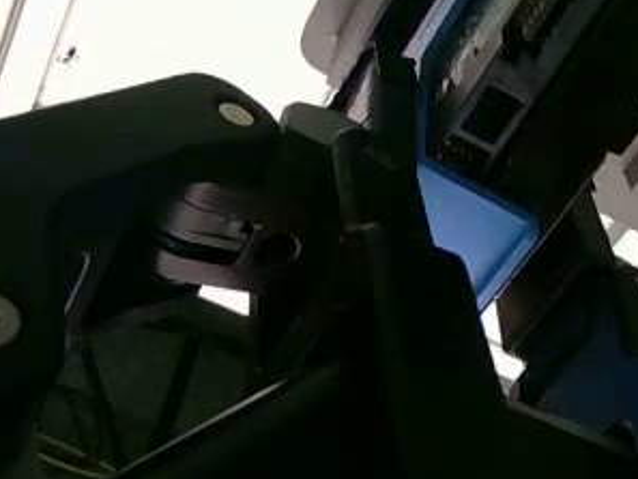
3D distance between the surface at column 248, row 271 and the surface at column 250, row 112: 20 mm
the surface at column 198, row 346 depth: 1379 mm
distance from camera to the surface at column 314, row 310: 96 mm
